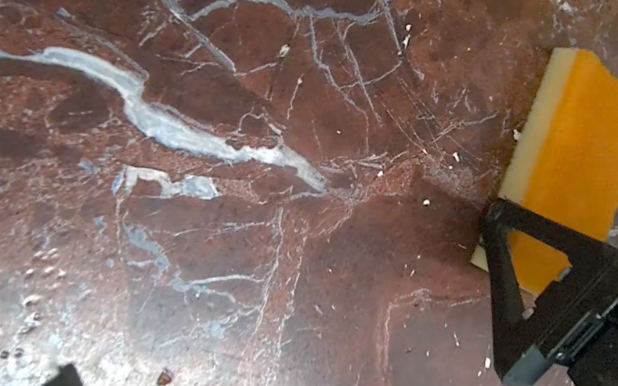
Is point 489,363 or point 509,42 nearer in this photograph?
point 509,42

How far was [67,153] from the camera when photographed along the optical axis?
0.175 m

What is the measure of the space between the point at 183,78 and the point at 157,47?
0.013 metres

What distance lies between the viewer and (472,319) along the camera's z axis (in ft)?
0.915

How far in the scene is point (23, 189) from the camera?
171 mm

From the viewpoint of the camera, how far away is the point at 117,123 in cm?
17.9

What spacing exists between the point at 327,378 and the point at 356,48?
0.134m

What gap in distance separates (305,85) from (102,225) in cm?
8.7

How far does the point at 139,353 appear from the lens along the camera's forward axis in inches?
7.92

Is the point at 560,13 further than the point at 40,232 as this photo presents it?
Yes

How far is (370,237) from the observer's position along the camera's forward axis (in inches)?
9.36

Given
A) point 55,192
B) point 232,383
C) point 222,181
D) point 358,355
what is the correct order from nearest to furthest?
point 55,192 < point 222,181 < point 232,383 < point 358,355

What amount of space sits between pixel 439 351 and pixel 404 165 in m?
0.093

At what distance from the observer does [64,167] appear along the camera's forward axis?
0.175m

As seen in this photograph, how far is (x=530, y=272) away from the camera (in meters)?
0.258

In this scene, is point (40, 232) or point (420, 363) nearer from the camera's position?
point (40, 232)

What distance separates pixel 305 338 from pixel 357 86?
4.00 inches

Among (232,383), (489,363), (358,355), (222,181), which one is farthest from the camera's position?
(489,363)

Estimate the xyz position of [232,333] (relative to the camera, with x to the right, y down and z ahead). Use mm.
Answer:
(-29, 49, 216)

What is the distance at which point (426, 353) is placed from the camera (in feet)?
0.878

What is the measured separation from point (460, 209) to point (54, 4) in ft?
0.631

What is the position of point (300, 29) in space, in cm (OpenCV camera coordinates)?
(-0.3, -6.1, 20.1)

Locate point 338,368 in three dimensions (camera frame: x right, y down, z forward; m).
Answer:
(0.014, 0.070, 0.244)
